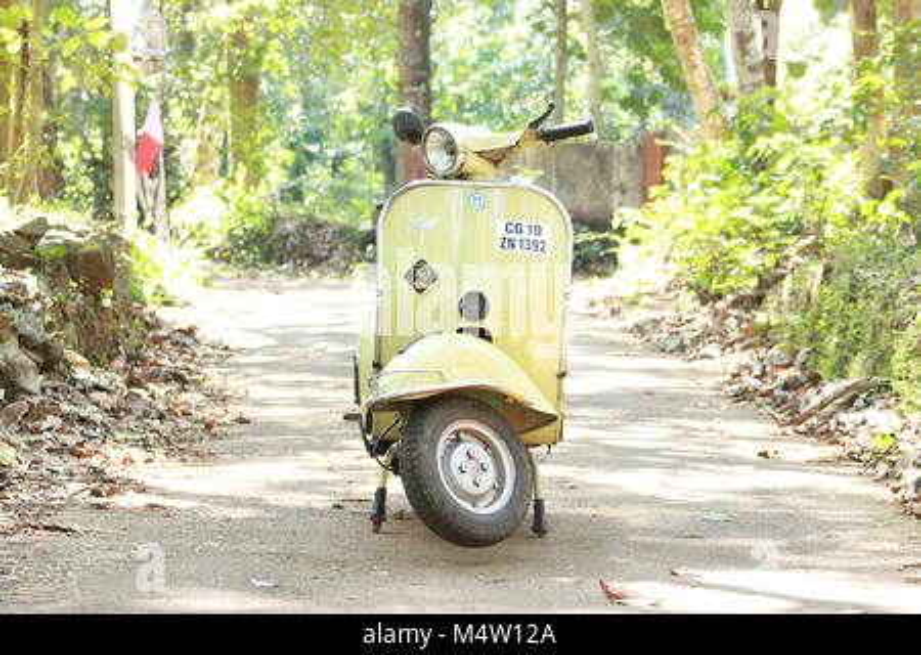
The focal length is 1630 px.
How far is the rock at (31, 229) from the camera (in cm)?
847.7
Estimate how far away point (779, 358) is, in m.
9.520
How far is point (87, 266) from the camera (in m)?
8.852
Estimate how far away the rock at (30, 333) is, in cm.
739.5
